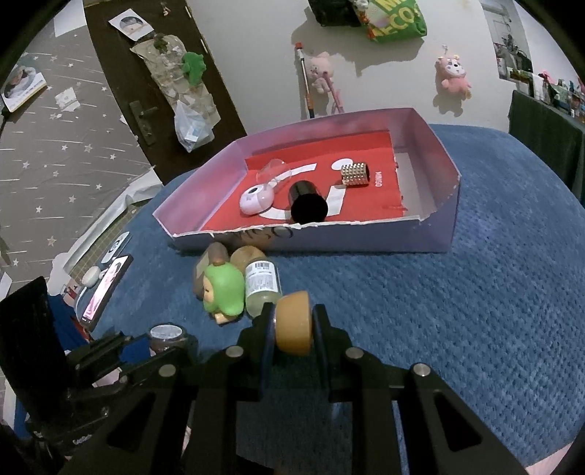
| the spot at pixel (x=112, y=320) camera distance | 0.234 meters |
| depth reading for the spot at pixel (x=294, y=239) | 0.184 meters |
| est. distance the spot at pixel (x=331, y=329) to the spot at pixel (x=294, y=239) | 0.102 meters |
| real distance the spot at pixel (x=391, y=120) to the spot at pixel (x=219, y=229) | 0.289 meters |
